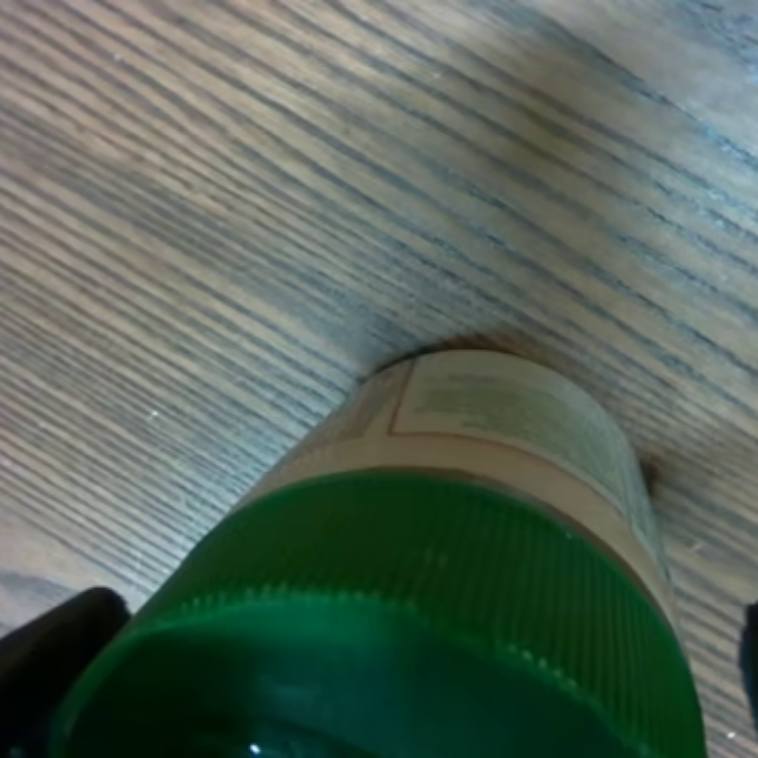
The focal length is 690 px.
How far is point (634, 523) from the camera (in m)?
0.093
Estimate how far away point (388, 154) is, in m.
0.127
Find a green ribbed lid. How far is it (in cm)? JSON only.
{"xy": [390, 620], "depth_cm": 5.3}
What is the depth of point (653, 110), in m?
0.117
